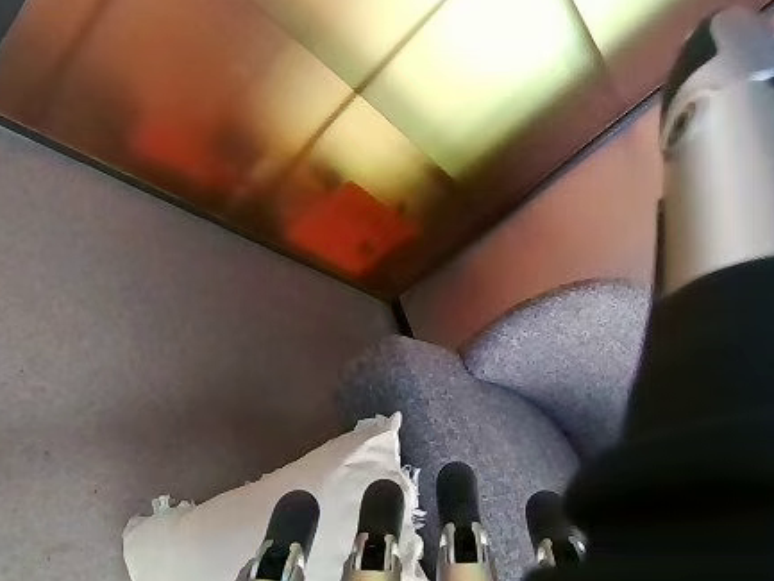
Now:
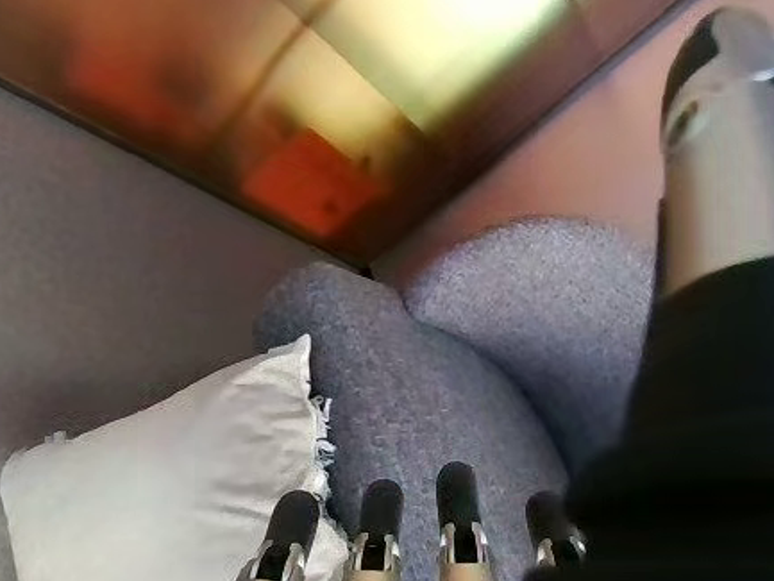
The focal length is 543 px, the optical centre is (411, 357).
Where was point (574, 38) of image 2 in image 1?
[600, 91]
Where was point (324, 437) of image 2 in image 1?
[417, 504]
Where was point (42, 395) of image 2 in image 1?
[143, 462]
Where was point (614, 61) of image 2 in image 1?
[636, 111]
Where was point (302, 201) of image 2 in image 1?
[340, 244]
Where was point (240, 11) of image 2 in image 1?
[296, 84]
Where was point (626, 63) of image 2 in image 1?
[648, 113]
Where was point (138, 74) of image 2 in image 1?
[199, 141]
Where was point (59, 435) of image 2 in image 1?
[164, 499]
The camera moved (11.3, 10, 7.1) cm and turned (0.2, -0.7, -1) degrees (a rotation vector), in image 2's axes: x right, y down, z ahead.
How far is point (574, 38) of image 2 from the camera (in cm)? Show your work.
In image 1: (600, 91)
Lens distortion: small
With the camera's turn undone = (600, 91) rotated by (-0.2, 0.7, 1) degrees = (612, 96)
Shift in y = 96 - 38 = 58 px
Pixels from centre = 96 - 357 = -261 px
Depth = (focal length · move down - pixels from centre · move ahead) / shift = (543 · 10 - (-261) · 7.1) / 58 = (5430 - (-1853.1)) / 58 = 7283.1 / 58 = 125.6 cm
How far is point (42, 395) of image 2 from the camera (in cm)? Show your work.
In image 1: (143, 462)
Lens distortion: small
With the camera's turn undone = (143, 462) rotated by (-0.2, 0.7, 1) degrees = (149, 459)
Shift in x = 149 - 42 = 107 px
Pixels from centre = 149 - 411 = -262 px
Depth = (focal length · move right - pixels from centre · move ahead) / shift = (543 · 11.3 - (-262) · 7.1) / 107 = (6135.9 - (-1860.2)) / 107 = 7996.1 / 107 = 74.7 cm
